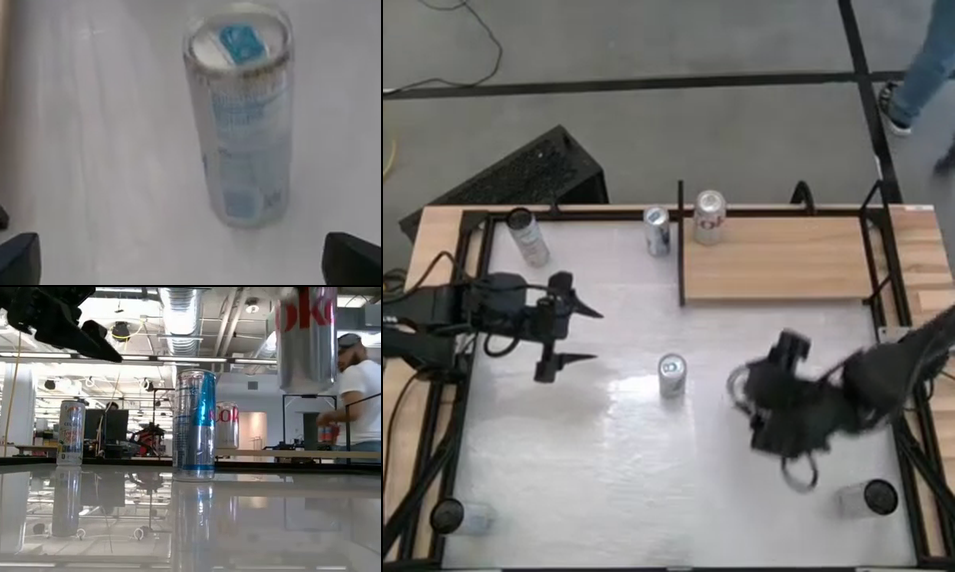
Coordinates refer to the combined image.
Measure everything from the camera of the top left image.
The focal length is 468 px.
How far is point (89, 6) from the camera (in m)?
0.51
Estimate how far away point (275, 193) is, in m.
0.28
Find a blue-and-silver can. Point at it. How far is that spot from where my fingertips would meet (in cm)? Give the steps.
Where the fingertips would meet: pixel (182, 254), depth ~ 11.0 cm
Blue-and-silver can: pixel (243, 112), depth ~ 22.2 cm
Forward = object depth - fingertip depth = 22.2 - 11.0 = 11.2 cm
Right of the fingertips ~ 4.0 cm
Down from the fingertips ~ -4.8 cm
Distance = sqrt(forward**2 + right**2 + down**2) = sqrt(11.2**2 + 4.0**2 + (-4.8)**2) = 12.8 cm
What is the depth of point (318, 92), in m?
0.37
